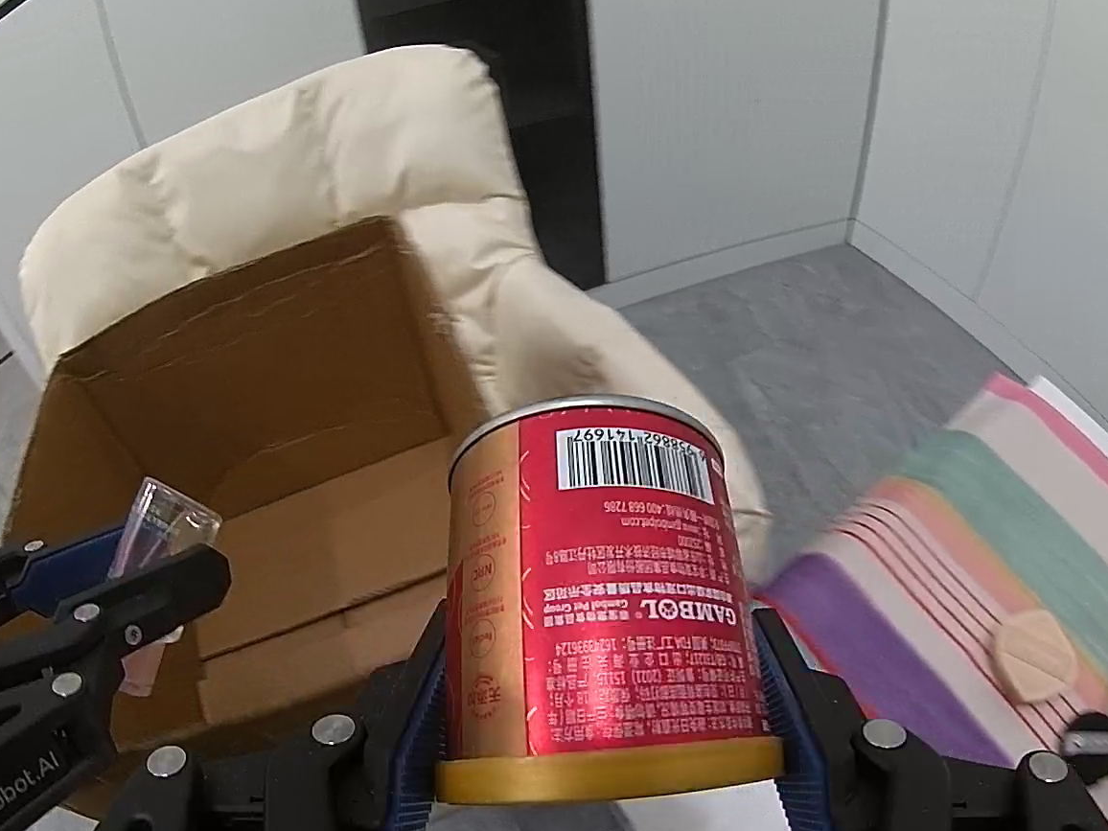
Q: Please check if the can at (602,666)'s width goes beyond 0.8 in.
A: Yes
B: No
A: A
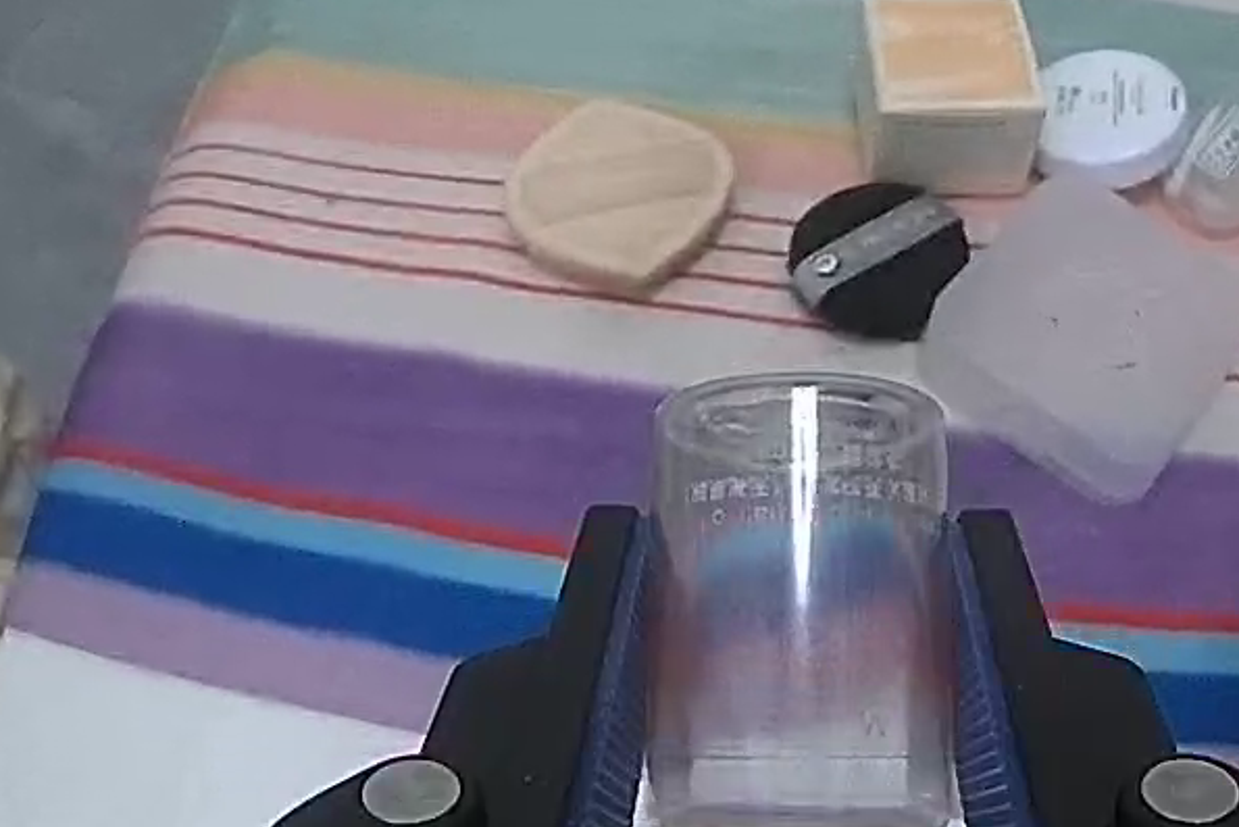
Q: Please check if the frosted square plastic lid at (1088,336)'s width goes beyond 8 in.
A: Yes
B: No
A: B
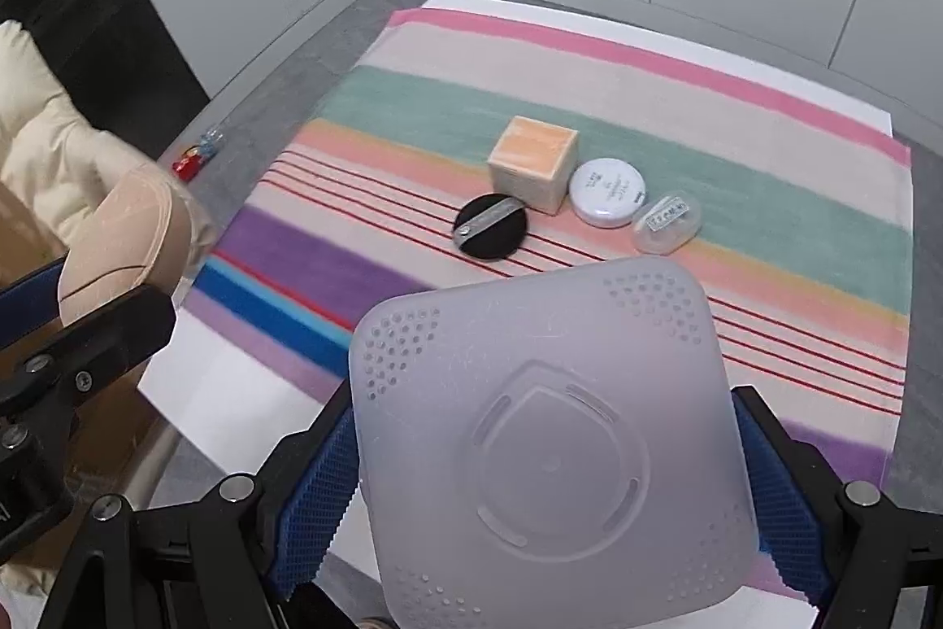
Q: Please check if the frosted plastic lid at (608,189)'s width goes beyond 1 in.
A: No
B: Yes
A: B
